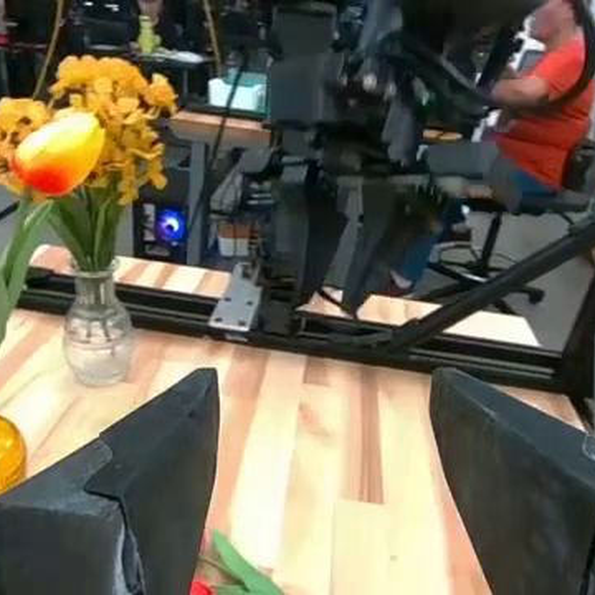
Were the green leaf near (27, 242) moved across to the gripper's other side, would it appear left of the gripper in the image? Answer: no
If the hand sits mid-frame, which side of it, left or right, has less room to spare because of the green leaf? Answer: left
